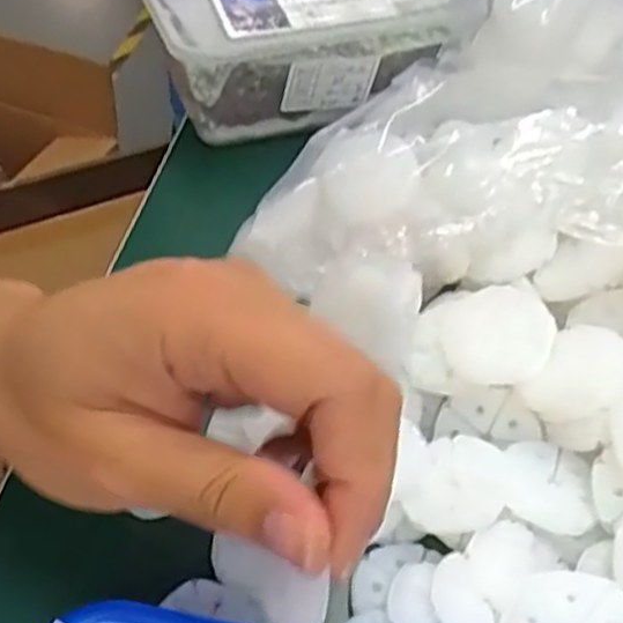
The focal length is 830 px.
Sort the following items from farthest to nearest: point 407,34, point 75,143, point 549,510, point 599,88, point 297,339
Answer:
1. point 75,143
2. point 407,34
3. point 599,88
4. point 549,510
5. point 297,339

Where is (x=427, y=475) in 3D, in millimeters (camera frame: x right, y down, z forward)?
(39, 58, 294)

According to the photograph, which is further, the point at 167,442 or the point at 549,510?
the point at 549,510

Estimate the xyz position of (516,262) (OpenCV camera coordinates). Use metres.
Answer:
(0.078, -0.017, 0.350)

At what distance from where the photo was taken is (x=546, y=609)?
0.250 metres

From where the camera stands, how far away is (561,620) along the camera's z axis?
24.7 centimetres

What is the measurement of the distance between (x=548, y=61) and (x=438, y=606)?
23.6 centimetres

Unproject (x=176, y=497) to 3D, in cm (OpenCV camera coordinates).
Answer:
(-3.5, 4.9, 21.1)

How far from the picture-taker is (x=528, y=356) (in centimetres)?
31.7

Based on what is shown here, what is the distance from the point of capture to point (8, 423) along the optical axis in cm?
23.0

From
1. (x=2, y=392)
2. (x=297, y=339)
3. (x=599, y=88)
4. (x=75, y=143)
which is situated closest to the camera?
(x=297, y=339)

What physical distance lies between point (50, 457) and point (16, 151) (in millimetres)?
1166

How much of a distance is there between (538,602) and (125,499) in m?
0.128

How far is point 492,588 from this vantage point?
0.264 metres

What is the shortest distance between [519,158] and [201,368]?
17.7cm

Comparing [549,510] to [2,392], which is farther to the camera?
[549,510]

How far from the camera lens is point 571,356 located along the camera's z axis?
0.314m

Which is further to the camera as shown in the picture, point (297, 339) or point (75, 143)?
point (75, 143)

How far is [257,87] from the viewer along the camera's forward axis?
478mm

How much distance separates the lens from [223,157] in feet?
1.611

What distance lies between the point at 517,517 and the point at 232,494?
0.412ft

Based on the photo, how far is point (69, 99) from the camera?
1.194 metres
